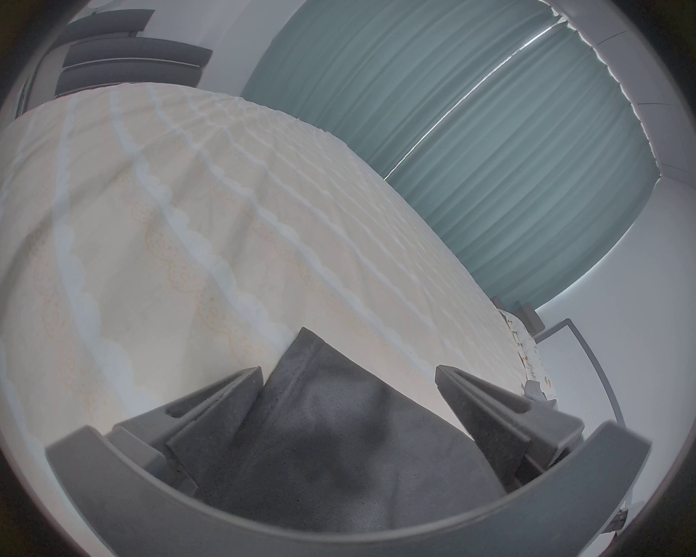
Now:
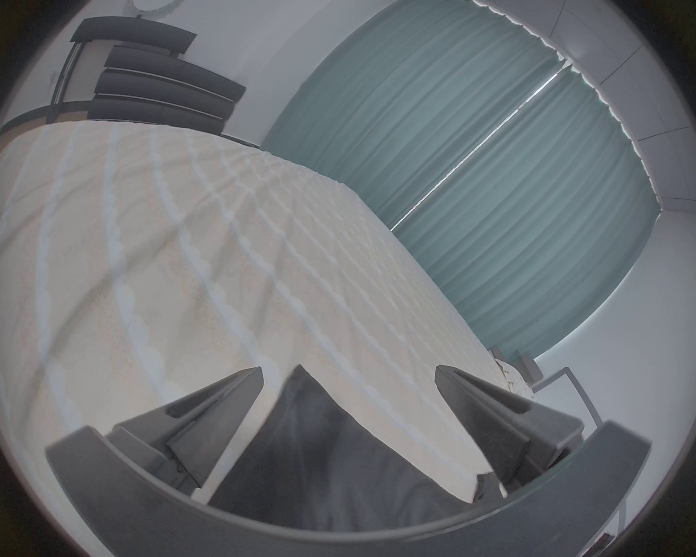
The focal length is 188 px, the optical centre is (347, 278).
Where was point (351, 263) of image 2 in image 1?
[348, 198]
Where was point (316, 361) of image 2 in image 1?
[319, 298]
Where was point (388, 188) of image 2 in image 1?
[378, 135]
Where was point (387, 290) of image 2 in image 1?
[390, 229]
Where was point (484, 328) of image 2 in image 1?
[486, 278]
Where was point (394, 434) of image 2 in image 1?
[423, 386]
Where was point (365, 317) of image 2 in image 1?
[372, 252]
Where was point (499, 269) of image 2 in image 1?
[499, 216]
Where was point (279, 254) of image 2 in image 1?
[260, 182]
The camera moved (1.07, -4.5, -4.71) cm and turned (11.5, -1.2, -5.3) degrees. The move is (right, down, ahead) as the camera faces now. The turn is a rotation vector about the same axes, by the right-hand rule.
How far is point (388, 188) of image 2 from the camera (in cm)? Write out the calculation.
In image 1: (378, 135)
Lens distortion: too large to triangulate
Depth by eye ≈ 134.2 cm
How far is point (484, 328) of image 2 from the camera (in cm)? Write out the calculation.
In image 1: (486, 278)
Lens distortion: too large to triangulate
Depth by eye ≈ 131.7 cm
